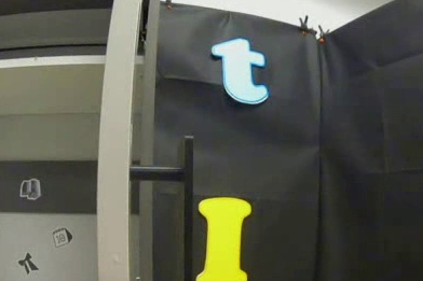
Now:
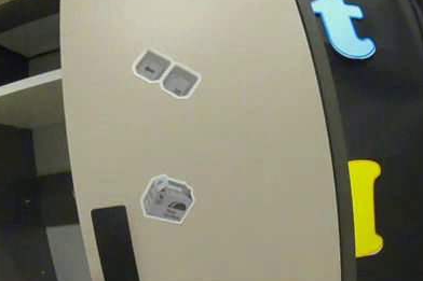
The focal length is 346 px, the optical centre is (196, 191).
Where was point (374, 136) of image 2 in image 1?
[251, 177]
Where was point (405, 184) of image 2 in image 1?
[276, 226]
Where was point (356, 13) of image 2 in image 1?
[258, 60]
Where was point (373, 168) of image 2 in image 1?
[243, 207]
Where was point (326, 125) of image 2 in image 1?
[140, 135]
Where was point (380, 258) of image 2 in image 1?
out of view
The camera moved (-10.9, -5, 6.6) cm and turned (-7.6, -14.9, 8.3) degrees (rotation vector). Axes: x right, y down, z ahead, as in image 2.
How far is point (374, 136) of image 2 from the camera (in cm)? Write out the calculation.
Same point in image 1: (251, 177)
Lens distortion: too large to triangulate
Depth ≈ 92.2 cm
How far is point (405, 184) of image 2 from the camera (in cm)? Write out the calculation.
Same point in image 1: (276, 226)
Lens distortion: too large to triangulate
Depth ≈ 92.7 cm
